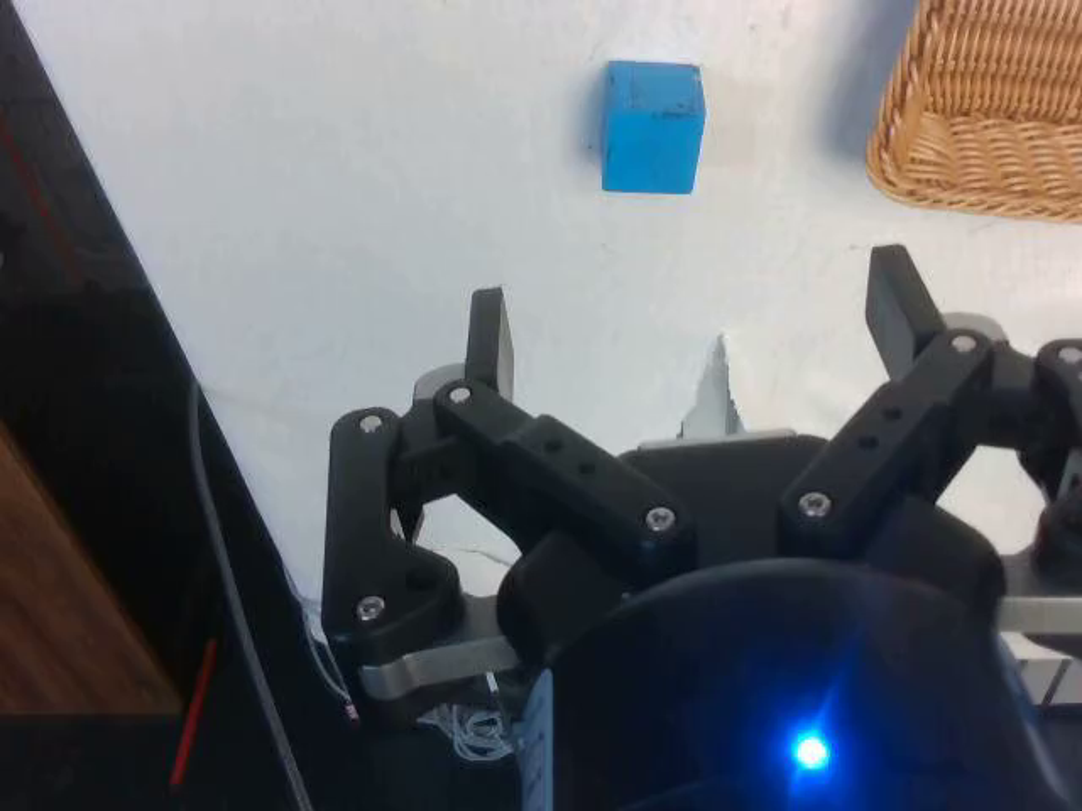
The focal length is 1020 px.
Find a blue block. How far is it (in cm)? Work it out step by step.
Location: (653, 124)
Endpoints: (650, 194), (654, 64)
Apparent size = sqrt((654 - 650)^2 + (194 - 64)^2) = 130 px
Actual size ≈ 6.7 cm
Distance from the camera = focal length * actual size / apparent size = 1020 * 6.7 / 130 = 52.6 cm
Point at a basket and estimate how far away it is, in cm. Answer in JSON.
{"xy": [989, 117], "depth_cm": 56.0}
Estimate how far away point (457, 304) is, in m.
0.681
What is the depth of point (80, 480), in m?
1.423
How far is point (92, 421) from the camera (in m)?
1.523
